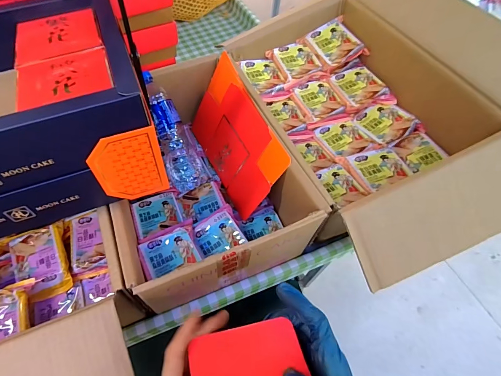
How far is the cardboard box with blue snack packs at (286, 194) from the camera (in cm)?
51.6
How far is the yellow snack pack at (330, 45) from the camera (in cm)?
61.0
